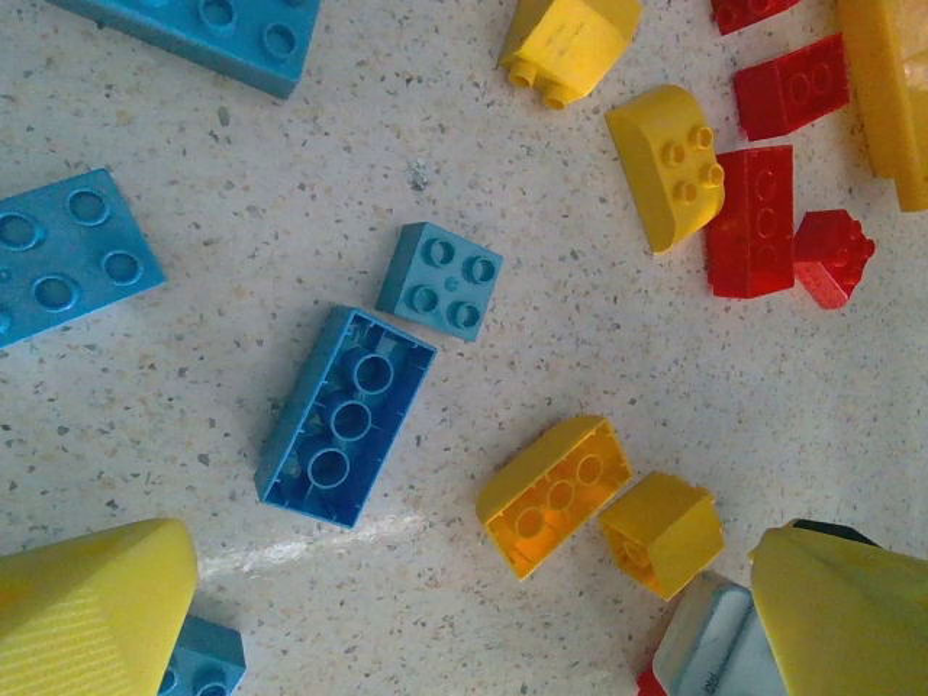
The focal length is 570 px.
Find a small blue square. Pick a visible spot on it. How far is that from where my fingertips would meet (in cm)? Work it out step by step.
Where the fingertips would meet: pixel (471, 554), depth ≈ 9.3 cm
Small blue square: pixel (442, 280), depth ≈ 18.7 cm
Forward = object depth − fingertip depth = 18.7 − 9.3 = 9.4 cm
Right of the fingertips ≈ -0.8 cm
Down from the fingertips ≈ -5.6 cm
Straight-line distance = √(forward² + right² + down²) = √(9.4² + (-0.8)² + (-5.6)²) = 11.0 cm
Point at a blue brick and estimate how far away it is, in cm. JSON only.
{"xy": [350, 413], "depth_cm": 18.2}
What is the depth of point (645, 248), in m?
0.247
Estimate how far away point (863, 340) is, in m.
0.333
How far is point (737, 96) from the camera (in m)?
0.258
